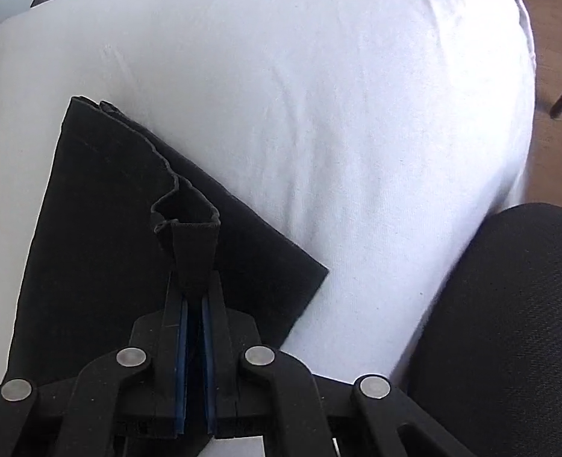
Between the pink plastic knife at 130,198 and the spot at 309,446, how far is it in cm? not found
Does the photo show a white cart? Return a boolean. false
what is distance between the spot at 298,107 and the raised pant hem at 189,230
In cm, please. about 11.0 cm
